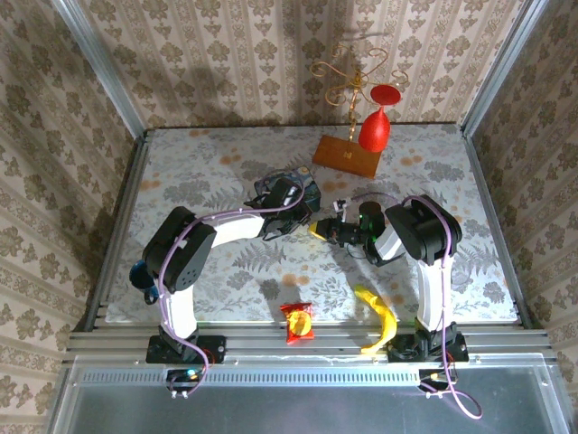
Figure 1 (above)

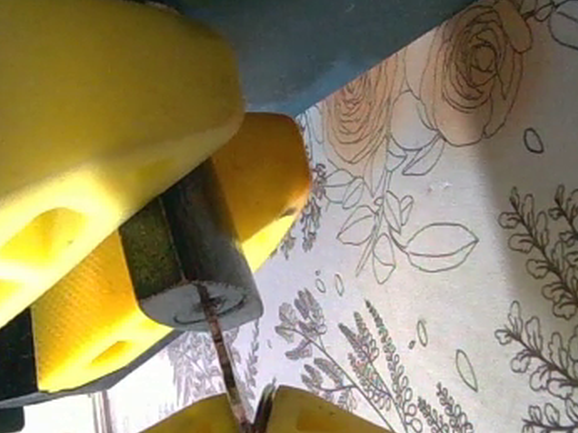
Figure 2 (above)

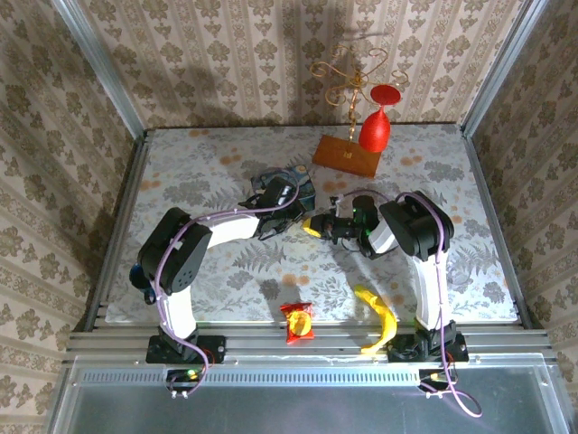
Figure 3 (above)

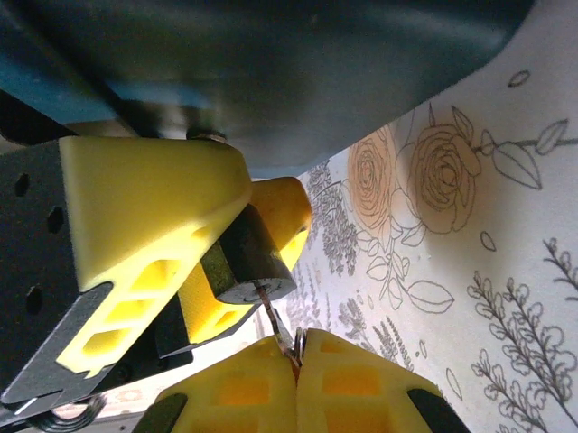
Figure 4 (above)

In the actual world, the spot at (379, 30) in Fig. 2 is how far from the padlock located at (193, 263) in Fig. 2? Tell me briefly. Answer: Best guess: 6 cm.
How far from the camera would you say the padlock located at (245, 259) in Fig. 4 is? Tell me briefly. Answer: 9 cm.
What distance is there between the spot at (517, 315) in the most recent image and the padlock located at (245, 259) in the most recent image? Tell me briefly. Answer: Around 6 cm.
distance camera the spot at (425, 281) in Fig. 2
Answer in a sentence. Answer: The camera is 12 cm from the spot at (425, 281) in Fig. 2.
